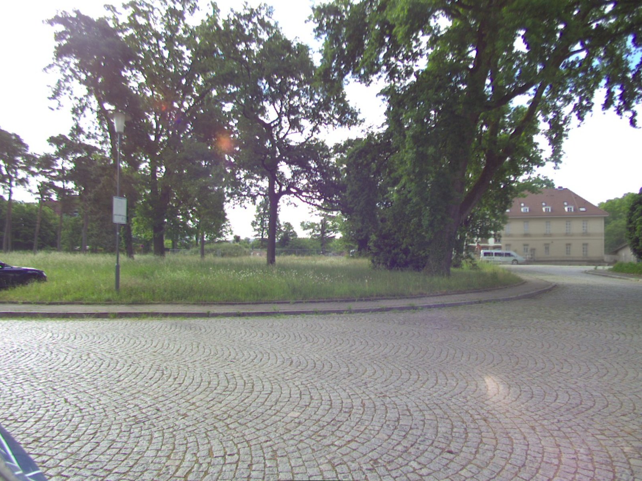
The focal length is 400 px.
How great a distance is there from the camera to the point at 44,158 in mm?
65626

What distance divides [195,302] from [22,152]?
6387 centimetres

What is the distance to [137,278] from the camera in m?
12.4

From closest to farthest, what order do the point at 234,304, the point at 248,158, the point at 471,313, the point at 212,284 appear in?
the point at 471,313 → the point at 234,304 → the point at 212,284 → the point at 248,158

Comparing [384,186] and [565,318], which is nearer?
[565,318]

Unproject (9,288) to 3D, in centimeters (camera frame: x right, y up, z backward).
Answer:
(-941, -141, -1206)

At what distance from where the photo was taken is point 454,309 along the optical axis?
11361mm

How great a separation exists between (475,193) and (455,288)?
23.5 ft

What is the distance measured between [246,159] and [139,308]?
47.6ft

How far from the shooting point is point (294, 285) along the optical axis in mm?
12301

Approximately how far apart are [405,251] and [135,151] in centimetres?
2351

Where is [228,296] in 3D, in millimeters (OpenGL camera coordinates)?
(-2677, -1588, -11598)

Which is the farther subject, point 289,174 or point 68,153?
point 68,153

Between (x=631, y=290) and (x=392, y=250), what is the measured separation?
13212 millimetres

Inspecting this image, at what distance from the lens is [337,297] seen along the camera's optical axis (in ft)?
40.2

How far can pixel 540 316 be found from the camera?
31.7ft

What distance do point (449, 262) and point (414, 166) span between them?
28.4ft

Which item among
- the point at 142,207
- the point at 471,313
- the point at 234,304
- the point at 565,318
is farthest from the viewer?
the point at 142,207

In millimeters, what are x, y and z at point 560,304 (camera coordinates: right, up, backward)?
(7418, -1908, -12444)

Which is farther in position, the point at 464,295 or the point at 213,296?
the point at 464,295

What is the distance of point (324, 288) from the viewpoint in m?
12.7

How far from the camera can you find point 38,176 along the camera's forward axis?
2514 inches

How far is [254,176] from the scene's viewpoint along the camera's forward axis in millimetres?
21044
